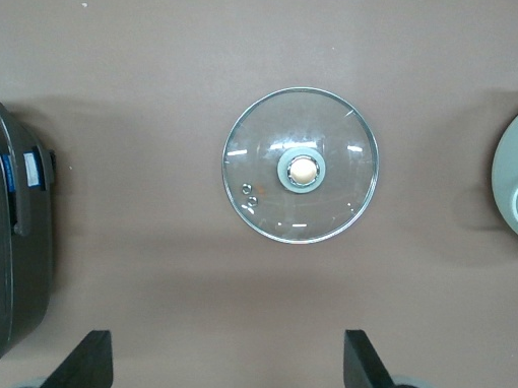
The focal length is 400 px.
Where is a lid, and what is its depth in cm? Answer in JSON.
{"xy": [299, 160], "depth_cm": 56.1}
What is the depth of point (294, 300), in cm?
63.1
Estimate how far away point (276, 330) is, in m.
0.637
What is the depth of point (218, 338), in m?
0.640
